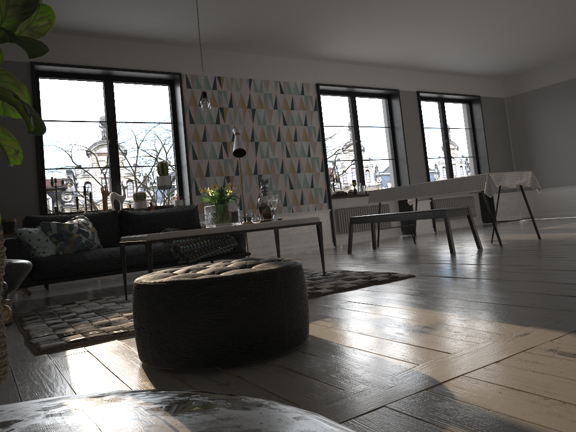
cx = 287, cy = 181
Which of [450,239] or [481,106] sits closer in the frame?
[450,239]

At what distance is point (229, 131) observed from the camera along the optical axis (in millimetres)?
7071

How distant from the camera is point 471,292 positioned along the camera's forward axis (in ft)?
9.29

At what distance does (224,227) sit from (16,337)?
146 centimetres

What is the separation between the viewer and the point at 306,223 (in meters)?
4.04

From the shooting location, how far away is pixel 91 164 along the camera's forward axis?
35614 mm

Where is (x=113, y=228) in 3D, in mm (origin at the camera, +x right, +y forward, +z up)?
(-1760, 5015, -470)

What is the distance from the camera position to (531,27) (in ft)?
24.5

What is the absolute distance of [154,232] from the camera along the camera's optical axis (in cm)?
517

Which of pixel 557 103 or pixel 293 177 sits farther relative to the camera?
pixel 557 103

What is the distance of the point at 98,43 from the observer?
6238mm

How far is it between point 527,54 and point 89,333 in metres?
8.80

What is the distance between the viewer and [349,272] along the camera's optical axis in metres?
4.08

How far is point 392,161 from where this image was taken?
905cm

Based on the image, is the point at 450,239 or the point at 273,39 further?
the point at 273,39

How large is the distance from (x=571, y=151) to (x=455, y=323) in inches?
349

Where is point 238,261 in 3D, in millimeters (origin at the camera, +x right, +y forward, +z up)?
(-233, 2330, -374)

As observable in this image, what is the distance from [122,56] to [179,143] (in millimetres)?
1332

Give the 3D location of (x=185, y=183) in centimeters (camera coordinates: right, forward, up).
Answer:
(-137, 669, -1)

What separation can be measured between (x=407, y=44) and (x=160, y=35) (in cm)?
373

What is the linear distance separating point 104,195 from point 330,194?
3.41 m

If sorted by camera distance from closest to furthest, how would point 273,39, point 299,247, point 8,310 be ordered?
point 8,310
point 273,39
point 299,247

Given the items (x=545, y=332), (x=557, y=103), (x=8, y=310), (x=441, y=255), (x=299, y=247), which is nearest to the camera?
(x=8, y=310)
